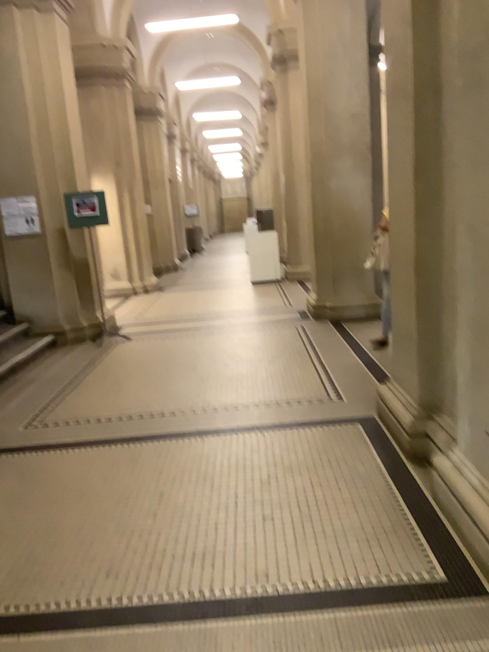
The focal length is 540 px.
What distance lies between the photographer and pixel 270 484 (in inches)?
115

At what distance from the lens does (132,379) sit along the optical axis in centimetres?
498

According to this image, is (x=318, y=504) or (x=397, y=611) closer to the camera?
(x=397, y=611)

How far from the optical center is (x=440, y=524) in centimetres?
244

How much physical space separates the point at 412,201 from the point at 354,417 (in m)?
1.54

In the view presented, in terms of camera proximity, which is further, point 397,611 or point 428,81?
point 428,81

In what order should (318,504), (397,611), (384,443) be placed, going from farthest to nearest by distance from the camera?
1. (384,443)
2. (318,504)
3. (397,611)

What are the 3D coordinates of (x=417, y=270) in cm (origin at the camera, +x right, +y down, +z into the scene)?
(94, -29, 296)

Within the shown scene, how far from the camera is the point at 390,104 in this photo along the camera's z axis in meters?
3.12

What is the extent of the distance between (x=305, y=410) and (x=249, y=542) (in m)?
1.64

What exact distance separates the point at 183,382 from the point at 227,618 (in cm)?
294

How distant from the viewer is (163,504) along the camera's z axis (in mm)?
2803

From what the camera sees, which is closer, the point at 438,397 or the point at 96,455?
the point at 438,397

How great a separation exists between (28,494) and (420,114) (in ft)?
9.64

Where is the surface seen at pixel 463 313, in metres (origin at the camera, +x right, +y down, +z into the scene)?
(0.90, -0.04, 2.25)

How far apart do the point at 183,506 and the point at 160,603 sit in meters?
0.70

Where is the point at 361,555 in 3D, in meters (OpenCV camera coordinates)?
(0.48, 0.96, 2.26)

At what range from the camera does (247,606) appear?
2.02 m

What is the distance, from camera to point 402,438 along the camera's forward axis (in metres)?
3.25

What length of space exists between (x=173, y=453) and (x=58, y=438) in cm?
94

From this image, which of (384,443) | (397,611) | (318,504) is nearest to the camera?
(397,611)

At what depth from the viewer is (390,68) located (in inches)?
119

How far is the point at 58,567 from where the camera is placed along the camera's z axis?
7.70 feet
